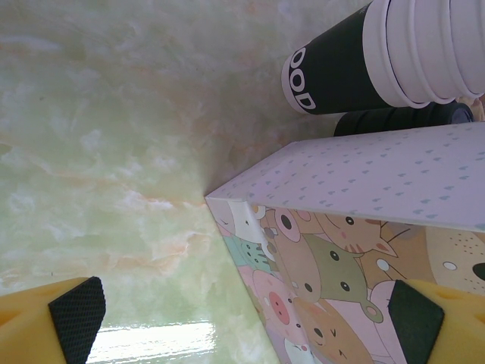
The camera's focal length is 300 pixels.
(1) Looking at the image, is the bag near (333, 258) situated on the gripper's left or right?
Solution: right
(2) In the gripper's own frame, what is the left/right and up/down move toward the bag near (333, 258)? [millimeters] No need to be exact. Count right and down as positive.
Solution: [46, 38]
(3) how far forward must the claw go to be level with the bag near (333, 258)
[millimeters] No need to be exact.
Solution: 48
